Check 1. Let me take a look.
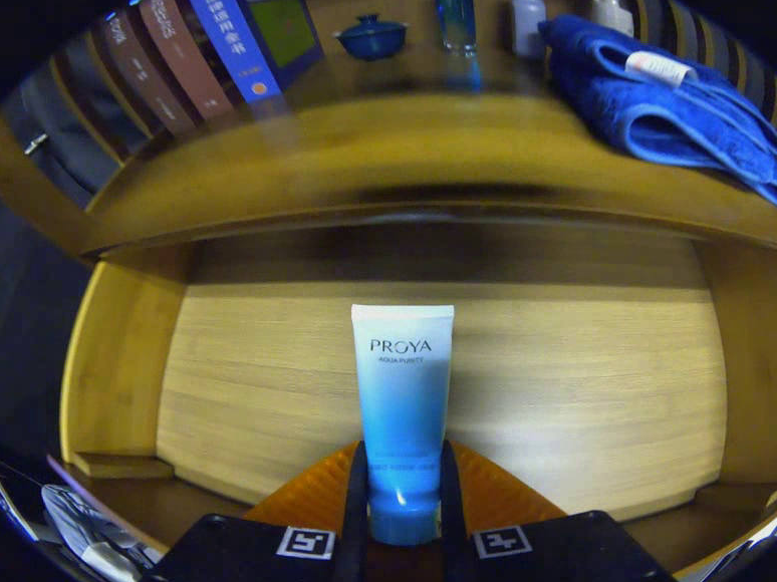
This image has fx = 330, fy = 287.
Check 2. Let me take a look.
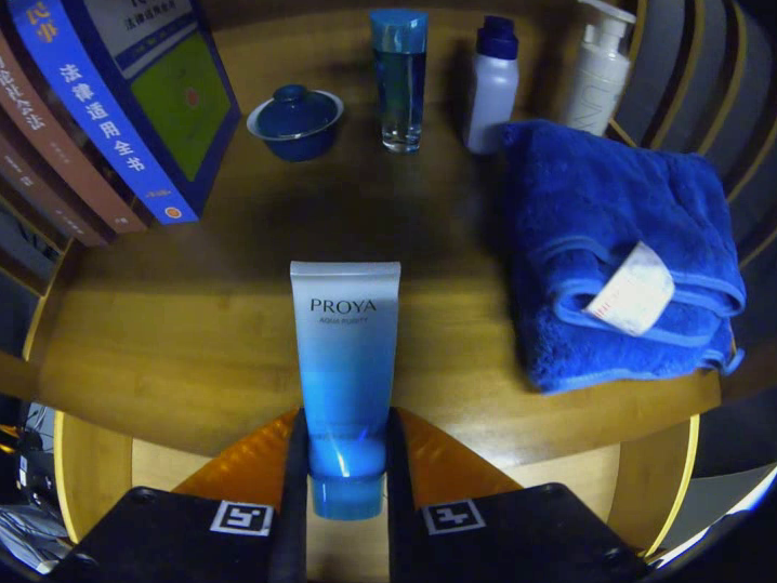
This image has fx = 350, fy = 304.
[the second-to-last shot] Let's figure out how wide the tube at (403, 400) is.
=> I'd put it at 3.3 centimeters.
